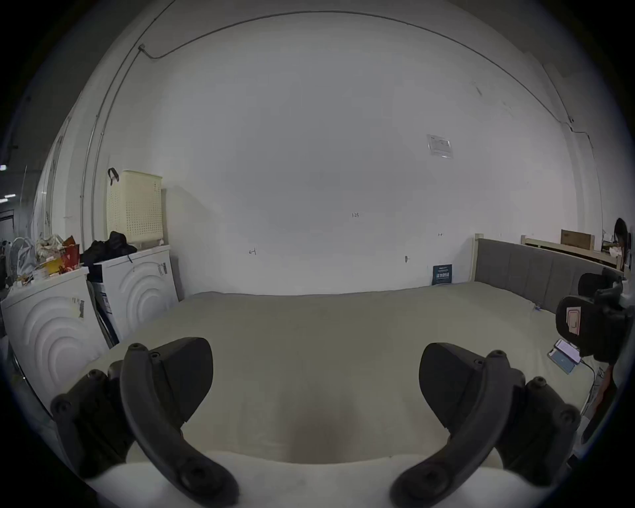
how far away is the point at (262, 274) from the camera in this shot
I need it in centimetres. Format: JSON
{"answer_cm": 114.5}
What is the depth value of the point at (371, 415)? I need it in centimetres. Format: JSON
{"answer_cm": 30.8}
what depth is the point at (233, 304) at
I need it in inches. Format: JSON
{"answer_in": 37.6}
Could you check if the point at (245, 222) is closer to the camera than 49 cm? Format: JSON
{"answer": false}
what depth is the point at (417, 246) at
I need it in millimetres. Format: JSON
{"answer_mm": 1121}
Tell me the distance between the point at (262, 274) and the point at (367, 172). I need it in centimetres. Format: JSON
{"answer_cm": 90.7}
